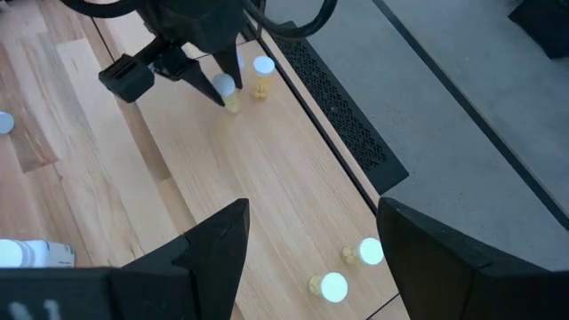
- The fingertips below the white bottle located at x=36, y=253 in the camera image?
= no
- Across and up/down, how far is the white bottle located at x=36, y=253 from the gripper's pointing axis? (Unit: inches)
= left by 9.9; down by 4.8
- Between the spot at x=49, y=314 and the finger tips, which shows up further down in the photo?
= the spot at x=49, y=314
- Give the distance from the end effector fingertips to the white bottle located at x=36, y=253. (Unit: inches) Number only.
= 12.1
